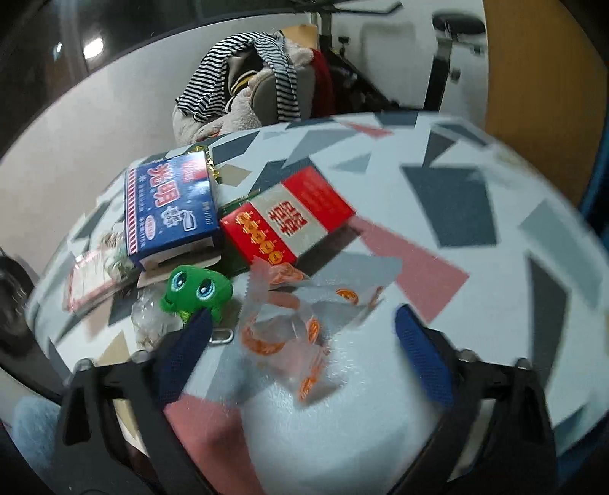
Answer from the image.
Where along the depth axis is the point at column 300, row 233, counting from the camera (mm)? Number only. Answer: 166
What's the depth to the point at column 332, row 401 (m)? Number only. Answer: 0.106
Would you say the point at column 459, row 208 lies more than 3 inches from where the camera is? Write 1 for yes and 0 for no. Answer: 1
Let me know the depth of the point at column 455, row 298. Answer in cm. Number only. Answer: 13.2
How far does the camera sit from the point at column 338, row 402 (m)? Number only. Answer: 0.106
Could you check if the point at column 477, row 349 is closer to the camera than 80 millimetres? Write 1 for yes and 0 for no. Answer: 0
